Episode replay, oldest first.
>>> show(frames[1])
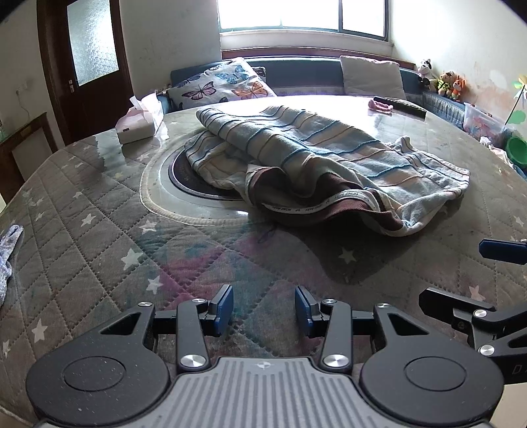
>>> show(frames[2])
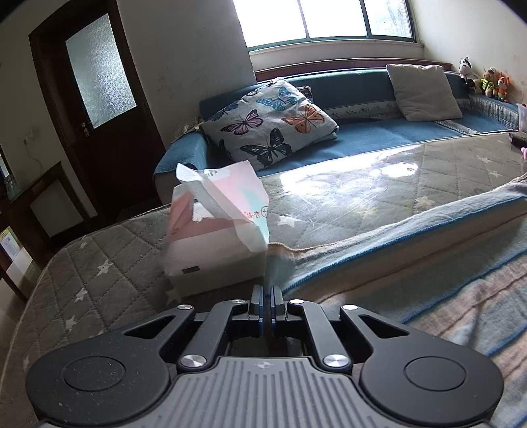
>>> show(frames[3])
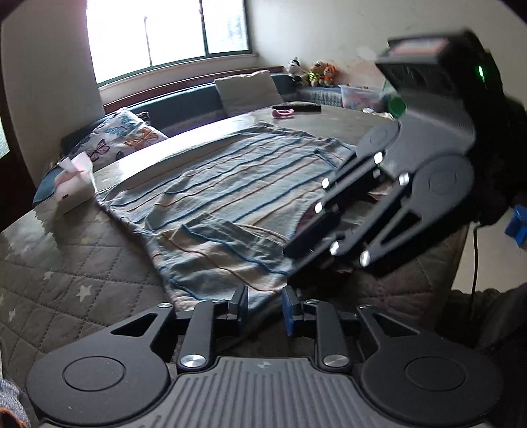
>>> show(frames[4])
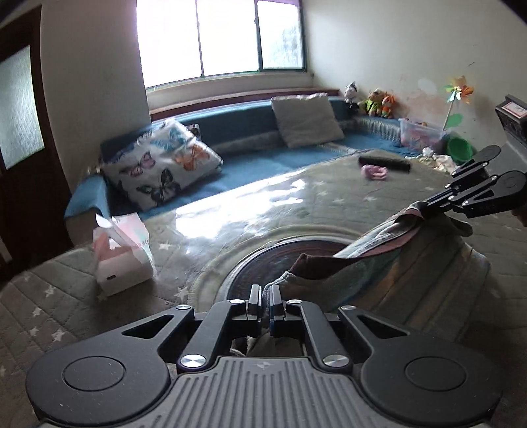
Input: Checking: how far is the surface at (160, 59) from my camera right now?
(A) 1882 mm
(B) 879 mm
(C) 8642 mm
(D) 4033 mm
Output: (A)
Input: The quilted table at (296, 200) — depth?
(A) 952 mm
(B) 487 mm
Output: (B)
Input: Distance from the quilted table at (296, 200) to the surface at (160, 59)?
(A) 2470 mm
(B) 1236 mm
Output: (A)
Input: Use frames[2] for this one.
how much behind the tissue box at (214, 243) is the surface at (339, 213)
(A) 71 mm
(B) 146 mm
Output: (A)
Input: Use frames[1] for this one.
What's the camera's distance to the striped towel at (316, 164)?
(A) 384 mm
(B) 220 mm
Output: (B)
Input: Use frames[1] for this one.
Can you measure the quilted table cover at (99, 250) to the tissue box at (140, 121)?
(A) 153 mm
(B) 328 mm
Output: (B)
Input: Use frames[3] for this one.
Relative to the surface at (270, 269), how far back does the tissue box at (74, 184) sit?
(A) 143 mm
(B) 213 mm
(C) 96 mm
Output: (A)
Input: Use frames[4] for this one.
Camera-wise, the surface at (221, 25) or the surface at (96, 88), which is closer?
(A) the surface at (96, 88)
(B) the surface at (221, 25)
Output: (A)
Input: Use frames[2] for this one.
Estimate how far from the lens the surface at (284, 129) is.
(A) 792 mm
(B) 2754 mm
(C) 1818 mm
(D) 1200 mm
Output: (D)
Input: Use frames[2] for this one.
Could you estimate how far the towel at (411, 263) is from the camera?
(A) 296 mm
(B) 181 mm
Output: (B)
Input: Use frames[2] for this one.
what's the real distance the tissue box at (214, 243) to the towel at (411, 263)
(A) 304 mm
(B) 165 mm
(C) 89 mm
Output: (B)
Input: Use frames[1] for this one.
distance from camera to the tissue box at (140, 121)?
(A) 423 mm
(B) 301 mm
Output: (A)
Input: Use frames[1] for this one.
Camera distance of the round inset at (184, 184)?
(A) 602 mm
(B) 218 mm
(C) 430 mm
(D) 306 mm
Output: (D)
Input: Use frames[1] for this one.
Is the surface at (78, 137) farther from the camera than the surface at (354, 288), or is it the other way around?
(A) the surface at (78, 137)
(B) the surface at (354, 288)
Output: (A)
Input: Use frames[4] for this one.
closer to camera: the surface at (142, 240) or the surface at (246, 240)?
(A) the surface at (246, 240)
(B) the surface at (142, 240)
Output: (B)
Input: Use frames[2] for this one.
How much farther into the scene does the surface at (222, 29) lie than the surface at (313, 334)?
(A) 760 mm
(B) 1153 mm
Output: (B)
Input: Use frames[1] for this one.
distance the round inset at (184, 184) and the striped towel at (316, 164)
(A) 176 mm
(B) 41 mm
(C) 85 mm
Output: (A)
